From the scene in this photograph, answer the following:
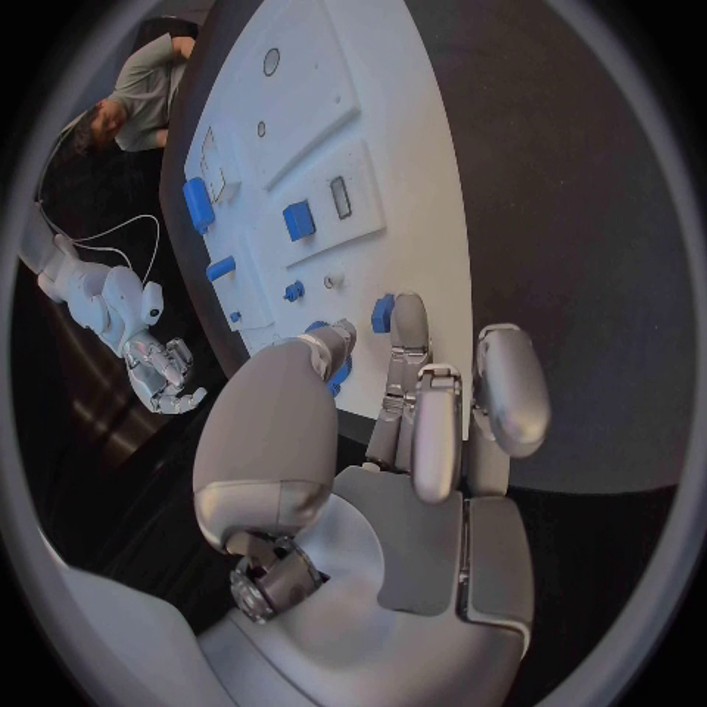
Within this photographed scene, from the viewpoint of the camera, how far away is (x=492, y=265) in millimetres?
102

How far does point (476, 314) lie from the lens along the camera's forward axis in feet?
0.395

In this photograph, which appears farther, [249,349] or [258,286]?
[249,349]

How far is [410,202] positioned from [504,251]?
0.210ft

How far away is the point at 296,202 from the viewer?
0.458ft

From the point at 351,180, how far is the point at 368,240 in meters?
0.037

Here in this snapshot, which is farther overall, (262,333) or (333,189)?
(262,333)

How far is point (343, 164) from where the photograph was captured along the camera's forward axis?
0.353ft

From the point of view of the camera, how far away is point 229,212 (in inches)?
7.93

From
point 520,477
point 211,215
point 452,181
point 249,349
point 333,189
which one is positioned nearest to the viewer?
point 452,181

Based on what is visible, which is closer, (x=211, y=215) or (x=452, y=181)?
(x=452, y=181)

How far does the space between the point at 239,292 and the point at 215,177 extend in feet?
0.431

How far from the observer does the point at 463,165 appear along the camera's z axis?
0.084m

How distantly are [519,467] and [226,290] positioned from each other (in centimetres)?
44.6

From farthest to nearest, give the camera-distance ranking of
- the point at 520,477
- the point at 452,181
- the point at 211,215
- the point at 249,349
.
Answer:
the point at 249,349 → the point at 211,215 → the point at 520,477 → the point at 452,181

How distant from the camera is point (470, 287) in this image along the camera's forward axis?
114 millimetres

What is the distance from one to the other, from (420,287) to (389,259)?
0.089 feet

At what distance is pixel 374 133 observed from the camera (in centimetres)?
9.5

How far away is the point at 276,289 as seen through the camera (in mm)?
218

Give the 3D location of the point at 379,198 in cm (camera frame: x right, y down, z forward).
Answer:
(1.5, -8.2, 11.4)

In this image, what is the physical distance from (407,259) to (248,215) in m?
0.185

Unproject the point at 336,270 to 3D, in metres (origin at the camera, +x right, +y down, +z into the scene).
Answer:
(-0.016, -0.057, 0.161)

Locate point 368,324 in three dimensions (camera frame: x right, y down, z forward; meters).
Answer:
(0.011, -0.020, 0.170)
